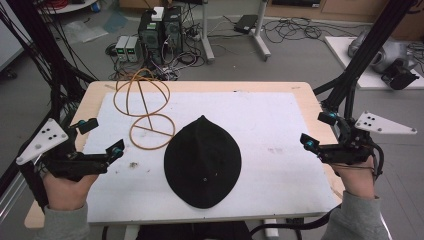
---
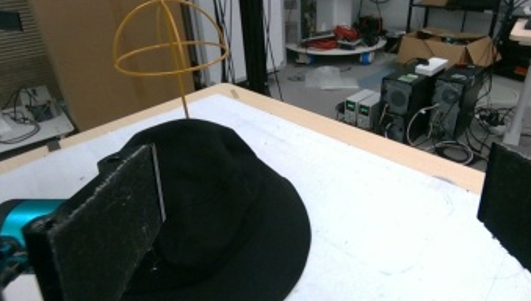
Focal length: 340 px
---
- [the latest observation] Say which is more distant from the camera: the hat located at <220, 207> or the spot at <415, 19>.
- Given the hat located at <220, 207> and the spot at <415, 19>, the farther one from the lens is the spot at <415, 19>.
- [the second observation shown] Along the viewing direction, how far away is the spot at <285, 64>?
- The spot at <285, 64> lies at roughly 315.0 cm from the camera.
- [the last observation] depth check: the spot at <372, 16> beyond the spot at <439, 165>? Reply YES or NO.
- YES
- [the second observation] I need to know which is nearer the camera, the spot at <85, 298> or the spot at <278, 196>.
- Between the spot at <278, 196> and the spot at <85, 298>, the nearer to the camera turns out to be the spot at <85, 298>.
